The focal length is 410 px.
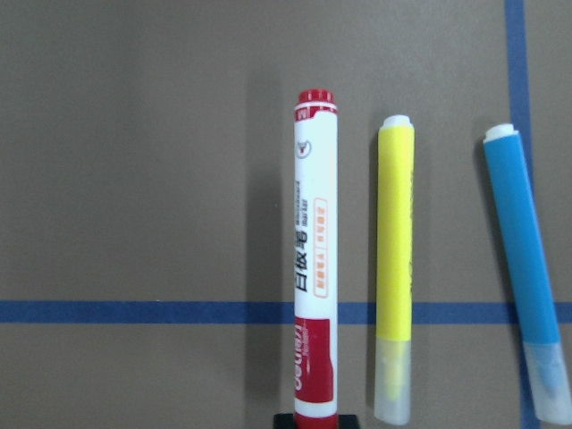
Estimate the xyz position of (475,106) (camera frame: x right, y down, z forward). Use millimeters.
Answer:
(89, -52, 196)

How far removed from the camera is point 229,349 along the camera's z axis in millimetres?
185

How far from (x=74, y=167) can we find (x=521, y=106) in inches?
8.24

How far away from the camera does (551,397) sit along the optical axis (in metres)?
0.180

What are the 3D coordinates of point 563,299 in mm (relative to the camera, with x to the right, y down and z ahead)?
(130, 39, 194)

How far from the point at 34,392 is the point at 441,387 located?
180 millimetres

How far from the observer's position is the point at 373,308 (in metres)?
0.189

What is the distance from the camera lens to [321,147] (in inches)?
5.16

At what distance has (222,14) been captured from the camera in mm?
191

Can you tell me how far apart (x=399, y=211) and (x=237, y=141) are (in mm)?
79

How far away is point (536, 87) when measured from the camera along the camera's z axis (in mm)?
199

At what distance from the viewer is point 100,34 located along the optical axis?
0.616ft

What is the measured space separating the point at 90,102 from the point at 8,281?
0.285 ft

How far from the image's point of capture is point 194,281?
0.607 ft

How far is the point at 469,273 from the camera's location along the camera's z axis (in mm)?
192

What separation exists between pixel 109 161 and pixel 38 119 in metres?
0.037

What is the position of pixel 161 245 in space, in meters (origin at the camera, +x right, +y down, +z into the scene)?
(-0.056, 0.013, 0.185)

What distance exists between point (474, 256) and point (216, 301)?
120mm
